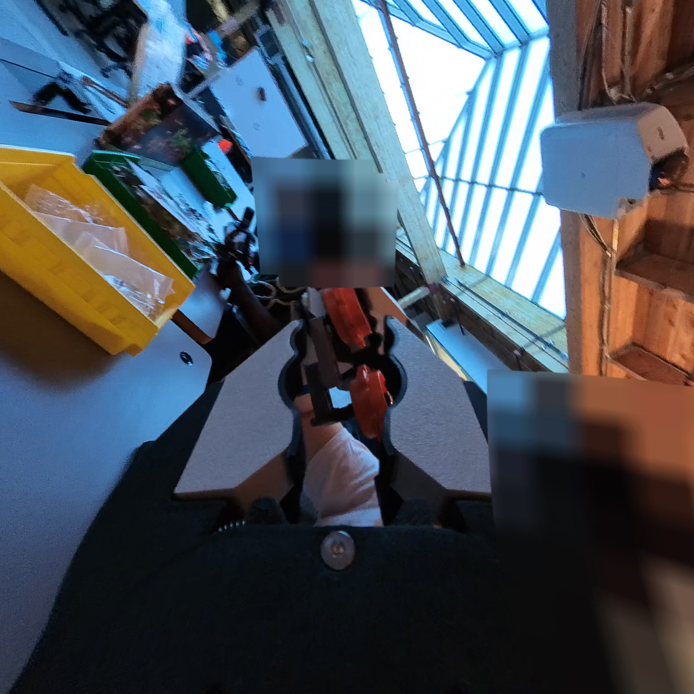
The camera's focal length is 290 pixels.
Along the camera's viewing axis, the yellow bin at (x=75, y=270) is 39.8 centimetres out.
The 3D distance between the white table at (x=75, y=432) and the yellow bin at (x=75, y=270) comes to 21.6 centimetres.
The extra depth of the green tray at (x=150, y=210) over the white table at (x=75, y=432) is 27.5 centimetres.
Out of the spot at pixel (x=8, y=392) and the spot at pixel (x=648, y=155), closest to the camera is the spot at pixel (x=8, y=392).
Taking the spot at pixel (x=15, y=267) as the reference, the spot at pixel (x=154, y=96) is farther away by 37.4 centimetres.
When the spot at pixel (x=639, y=19) and the spot at pixel (x=140, y=521) are compared by distance to the camera, the closer is the spot at pixel (x=140, y=521).
Measured from the camera, the spot at pixel (x=348, y=45) is 478.0 centimetres away.
The Euclidean distance from the green tray at (x=150, y=210) to the spot at pixel (x=140, y=521) measures 78.0 centimetres.
